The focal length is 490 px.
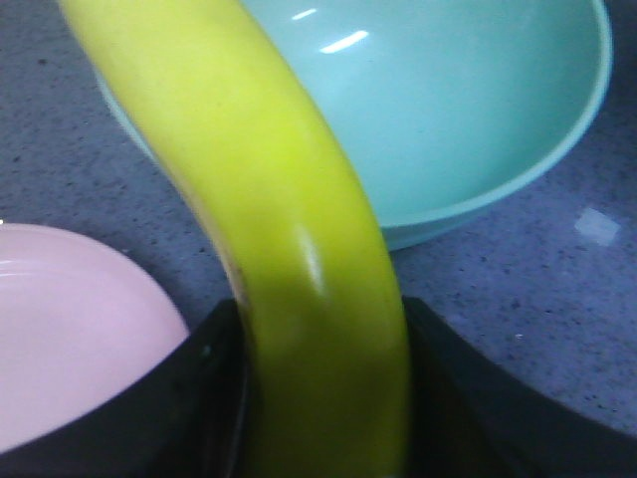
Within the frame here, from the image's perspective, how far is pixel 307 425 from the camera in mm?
86

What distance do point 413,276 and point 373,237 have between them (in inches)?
6.11

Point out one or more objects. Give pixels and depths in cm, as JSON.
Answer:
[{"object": "plate", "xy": [70, 330], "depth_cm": 21.6}, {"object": "banana", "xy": [290, 220], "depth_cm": 8.5}]

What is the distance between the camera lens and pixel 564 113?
185 millimetres

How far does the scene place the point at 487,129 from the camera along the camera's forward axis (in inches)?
9.35

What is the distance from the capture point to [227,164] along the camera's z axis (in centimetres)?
8.7

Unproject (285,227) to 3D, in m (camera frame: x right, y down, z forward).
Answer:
(-0.006, 0.001, 0.085)

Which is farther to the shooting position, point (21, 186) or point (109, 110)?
point (109, 110)

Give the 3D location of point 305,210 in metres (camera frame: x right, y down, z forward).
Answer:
(-0.002, -0.001, 0.086)

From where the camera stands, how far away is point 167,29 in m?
0.091

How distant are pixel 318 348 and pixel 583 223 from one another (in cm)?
22.4

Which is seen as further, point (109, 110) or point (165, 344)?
point (109, 110)

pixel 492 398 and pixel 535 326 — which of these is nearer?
pixel 492 398

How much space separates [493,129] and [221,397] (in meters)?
0.193

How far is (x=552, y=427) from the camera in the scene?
6.3 centimetres

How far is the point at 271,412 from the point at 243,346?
0.058 feet

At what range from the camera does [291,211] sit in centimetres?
8.6

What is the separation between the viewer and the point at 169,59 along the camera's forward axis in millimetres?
90
